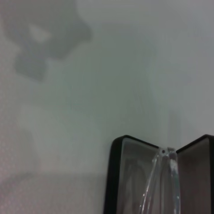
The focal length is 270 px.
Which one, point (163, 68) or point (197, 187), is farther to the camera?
point (163, 68)

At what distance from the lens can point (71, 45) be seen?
0.762ft

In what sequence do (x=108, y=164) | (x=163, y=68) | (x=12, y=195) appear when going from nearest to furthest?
(x=12, y=195) → (x=108, y=164) → (x=163, y=68)

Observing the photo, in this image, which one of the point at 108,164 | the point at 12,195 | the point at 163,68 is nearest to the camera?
the point at 12,195

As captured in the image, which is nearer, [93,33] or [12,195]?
[12,195]

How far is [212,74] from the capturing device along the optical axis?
0.373 metres

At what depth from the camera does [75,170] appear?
0.203 m

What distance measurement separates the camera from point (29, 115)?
0.630 feet

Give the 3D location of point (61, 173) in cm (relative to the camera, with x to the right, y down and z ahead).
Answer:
(-3.3, 4.8, 19.5)

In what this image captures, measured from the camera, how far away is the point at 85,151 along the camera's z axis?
213 mm

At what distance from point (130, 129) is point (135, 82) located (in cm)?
5.1

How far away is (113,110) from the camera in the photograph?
24.1 cm

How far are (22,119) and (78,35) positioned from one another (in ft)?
0.310

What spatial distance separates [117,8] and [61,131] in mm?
151

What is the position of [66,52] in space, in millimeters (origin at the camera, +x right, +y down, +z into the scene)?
(-34, -45, 226)

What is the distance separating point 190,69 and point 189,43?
0.040 m

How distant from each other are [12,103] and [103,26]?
0.124 metres

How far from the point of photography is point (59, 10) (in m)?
0.233

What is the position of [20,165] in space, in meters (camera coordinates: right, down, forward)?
(-0.057, 0.039, 0.179)

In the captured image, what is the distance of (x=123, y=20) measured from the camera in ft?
0.932

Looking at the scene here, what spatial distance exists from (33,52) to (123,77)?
0.302ft

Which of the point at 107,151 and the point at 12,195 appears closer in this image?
the point at 12,195

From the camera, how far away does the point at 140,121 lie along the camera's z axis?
26.0 centimetres
